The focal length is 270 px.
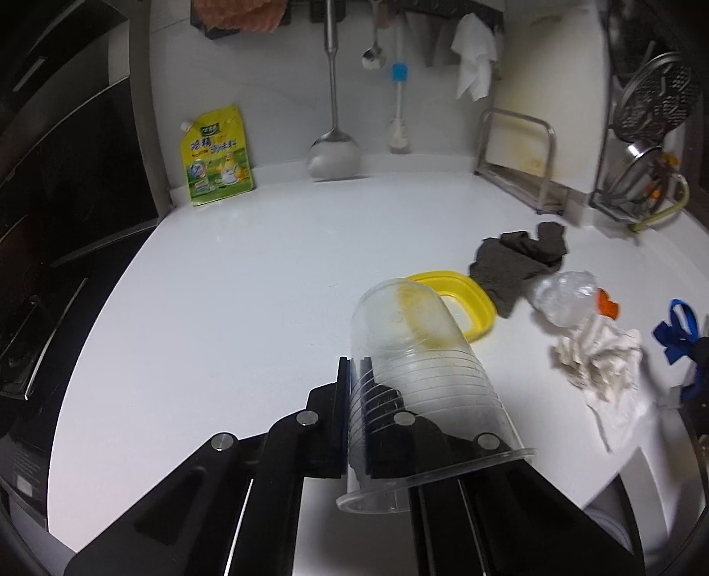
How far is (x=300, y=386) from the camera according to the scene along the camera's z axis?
0.17 m

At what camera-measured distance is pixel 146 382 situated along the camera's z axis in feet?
0.53

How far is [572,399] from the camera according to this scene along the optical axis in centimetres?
14.3

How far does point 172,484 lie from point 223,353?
0.499 feet

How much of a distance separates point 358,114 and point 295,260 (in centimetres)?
35.4

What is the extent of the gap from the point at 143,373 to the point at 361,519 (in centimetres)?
19.3

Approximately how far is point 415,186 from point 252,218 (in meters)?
0.29

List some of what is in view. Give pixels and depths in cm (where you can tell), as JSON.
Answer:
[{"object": "crumpled clear plastic bag", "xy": [567, 295]}, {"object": "white countertop", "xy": [266, 288], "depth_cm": 24.5}, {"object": "dark grey cloth", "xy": [519, 262], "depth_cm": 19.4}, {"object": "ladle", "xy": [333, 151], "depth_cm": 41.4}, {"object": "yellow pouch", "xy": [217, 155], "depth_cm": 40.9}, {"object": "clear plastic cup", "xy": [421, 377]}]

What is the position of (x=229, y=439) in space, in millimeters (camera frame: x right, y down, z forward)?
(-36, 41, 65)

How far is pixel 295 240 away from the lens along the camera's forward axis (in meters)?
0.31

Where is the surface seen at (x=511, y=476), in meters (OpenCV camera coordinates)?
(0.041, 0.047, 0.050)

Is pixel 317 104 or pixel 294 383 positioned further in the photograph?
pixel 317 104

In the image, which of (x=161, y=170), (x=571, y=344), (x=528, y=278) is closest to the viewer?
(x=571, y=344)

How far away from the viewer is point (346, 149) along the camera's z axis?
1.364 ft

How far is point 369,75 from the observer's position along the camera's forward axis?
38.2 cm

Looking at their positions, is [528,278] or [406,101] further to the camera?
[406,101]

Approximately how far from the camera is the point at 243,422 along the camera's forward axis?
0.15 metres

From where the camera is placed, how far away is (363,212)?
0.37 meters
